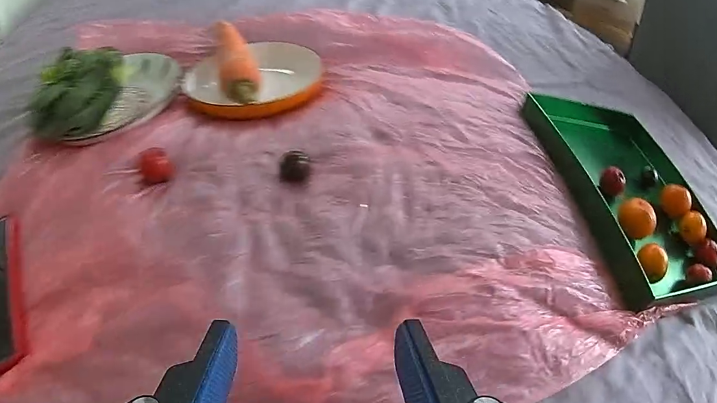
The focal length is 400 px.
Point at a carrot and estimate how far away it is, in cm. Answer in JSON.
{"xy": [237, 59], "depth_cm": 40.9}
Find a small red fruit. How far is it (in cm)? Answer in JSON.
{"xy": [155, 166], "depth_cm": 32.7}
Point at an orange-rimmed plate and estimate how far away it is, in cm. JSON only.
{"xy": [291, 95], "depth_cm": 40.6}
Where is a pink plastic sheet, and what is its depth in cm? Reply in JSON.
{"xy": [376, 244], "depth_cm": 29.5}
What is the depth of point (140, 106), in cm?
43.8
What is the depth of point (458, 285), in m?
0.267
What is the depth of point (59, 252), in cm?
28.2
